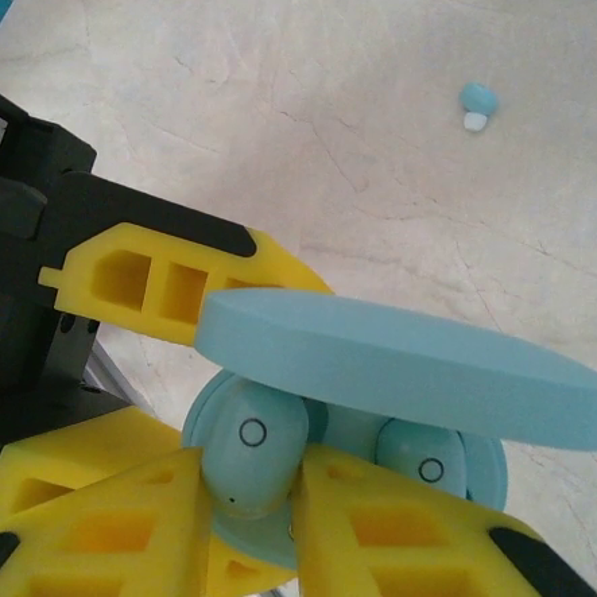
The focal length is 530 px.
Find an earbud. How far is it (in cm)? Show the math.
Location: (258, 435)
Edge pixels: (208, 435), (296, 468)
Size in the image = sqrt((296 - 208)**2 + (468 - 435)**2) = 94 px
Physical size ~ 1.4 cm
Depth = focal length * physical size / size in the image = 530 * 1.4 / 94 = 7.9 cm
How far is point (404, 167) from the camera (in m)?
0.328
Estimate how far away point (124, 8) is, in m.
0.458
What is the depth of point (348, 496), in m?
0.071
